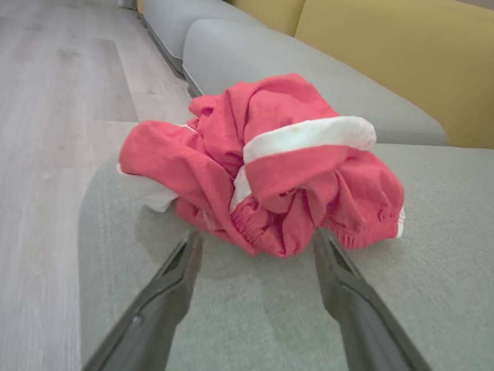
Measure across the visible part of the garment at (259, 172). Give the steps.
True size: about 12.8 cm
Edge pixels: (249, 84), (270, 254)
Size in the image = sqrt((270 - 249)^2 + (254 - 84)^2) = 171 px
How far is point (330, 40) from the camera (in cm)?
134.7
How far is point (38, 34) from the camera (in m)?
1.704
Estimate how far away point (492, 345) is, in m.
0.210
